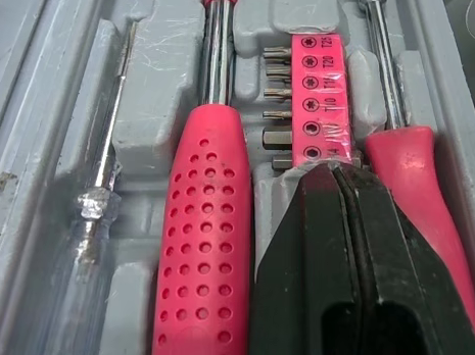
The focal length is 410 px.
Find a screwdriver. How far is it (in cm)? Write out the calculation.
Location: (398, 151)
Endpoints: (371, 164), (434, 147)
Span in the image = √((434 − 371)² + (164 − 147)²) = 65 px
True span ≈ 1.7 cm
Distance from the camera = focal length × true span ÷ span in the image = 410 × 1.7 ÷ 65 = 10.7 cm
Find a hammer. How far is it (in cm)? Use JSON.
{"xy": [201, 299], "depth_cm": 8.6}
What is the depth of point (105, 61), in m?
0.12
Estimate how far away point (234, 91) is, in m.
0.12
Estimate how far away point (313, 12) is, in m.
0.13
